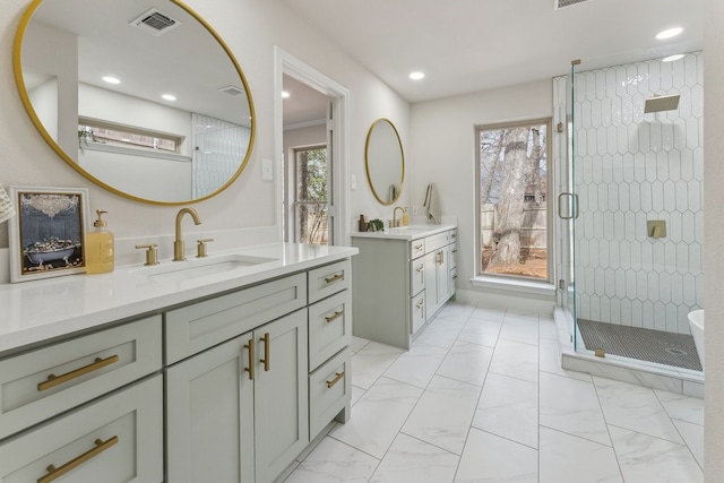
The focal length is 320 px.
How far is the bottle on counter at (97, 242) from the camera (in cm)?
109.9
